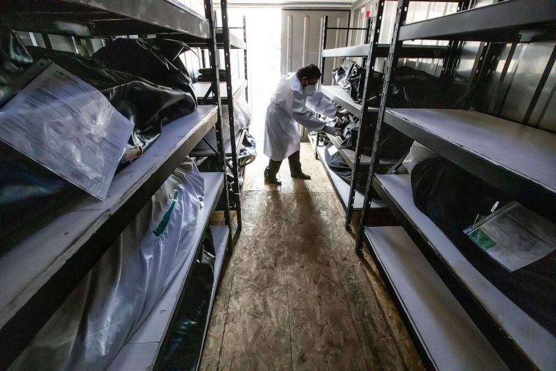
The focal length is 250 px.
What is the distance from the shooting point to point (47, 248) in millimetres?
379

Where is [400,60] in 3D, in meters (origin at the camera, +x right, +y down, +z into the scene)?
(1.05, -1.07, 2.14)

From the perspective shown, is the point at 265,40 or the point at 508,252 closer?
the point at 508,252

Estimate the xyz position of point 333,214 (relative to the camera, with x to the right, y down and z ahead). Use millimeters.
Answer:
(485, 248, 2174)

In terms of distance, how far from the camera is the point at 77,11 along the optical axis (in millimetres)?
819

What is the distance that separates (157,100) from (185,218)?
1.42 feet

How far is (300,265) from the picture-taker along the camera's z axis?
64.5 inches

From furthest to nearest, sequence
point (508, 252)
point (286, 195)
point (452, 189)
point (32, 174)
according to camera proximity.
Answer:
point (286, 195) > point (452, 189) > point (508, 252) > point (32, 174)

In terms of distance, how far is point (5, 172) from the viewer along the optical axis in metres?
0.38

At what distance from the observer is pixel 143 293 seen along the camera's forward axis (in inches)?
27.0

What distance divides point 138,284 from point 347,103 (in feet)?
5.95

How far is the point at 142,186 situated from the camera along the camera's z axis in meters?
0.58

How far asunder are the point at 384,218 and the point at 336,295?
91 centimetres

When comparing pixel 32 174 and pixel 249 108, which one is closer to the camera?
pixel 32 174

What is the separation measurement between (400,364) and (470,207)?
2.47 feet

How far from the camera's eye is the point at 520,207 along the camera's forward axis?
2.70 feet

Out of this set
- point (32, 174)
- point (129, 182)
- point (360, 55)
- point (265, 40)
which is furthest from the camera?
point (265, 40)

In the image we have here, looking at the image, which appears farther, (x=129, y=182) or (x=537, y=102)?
(x=537, y=102)

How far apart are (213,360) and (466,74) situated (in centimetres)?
209

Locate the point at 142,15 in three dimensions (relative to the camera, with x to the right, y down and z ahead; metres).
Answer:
(-0.32, -0.39, 0.58)

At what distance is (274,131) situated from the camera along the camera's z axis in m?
2.56

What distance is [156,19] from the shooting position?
2.13 feet

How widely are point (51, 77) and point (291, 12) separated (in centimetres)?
373
